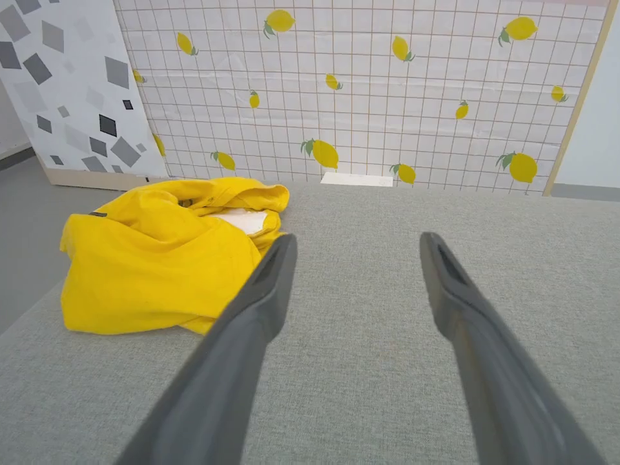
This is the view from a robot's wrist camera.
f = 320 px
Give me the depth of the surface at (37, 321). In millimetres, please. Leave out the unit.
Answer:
309
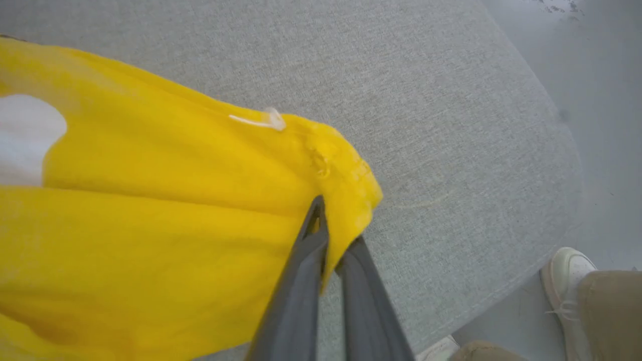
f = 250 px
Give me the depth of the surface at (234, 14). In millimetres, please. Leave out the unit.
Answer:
165
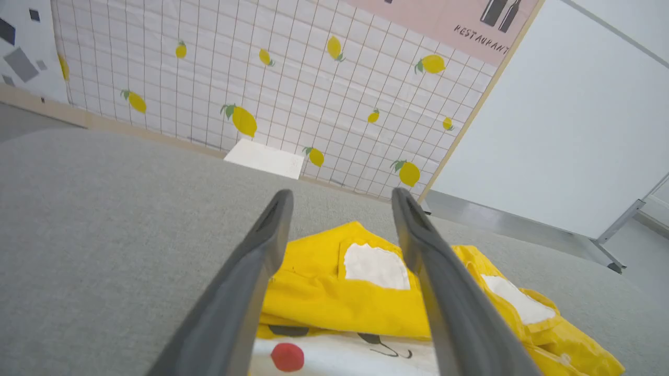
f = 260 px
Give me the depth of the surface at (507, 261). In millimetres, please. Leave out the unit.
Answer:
363
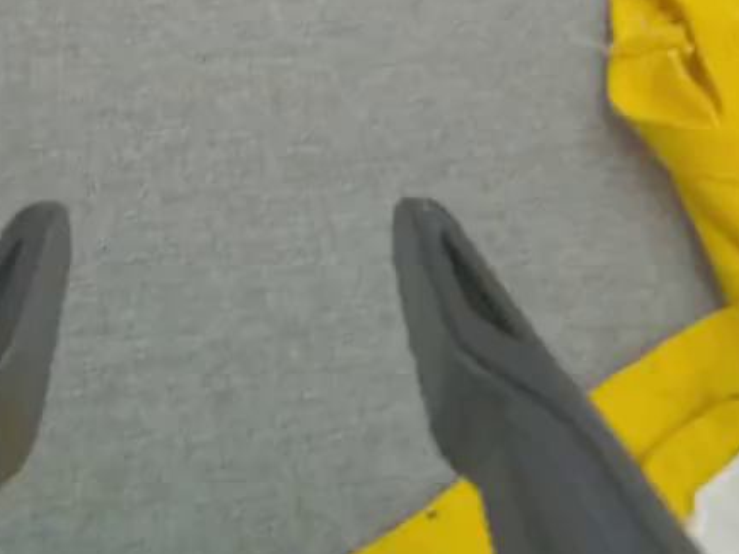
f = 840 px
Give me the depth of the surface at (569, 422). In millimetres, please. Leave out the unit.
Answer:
79
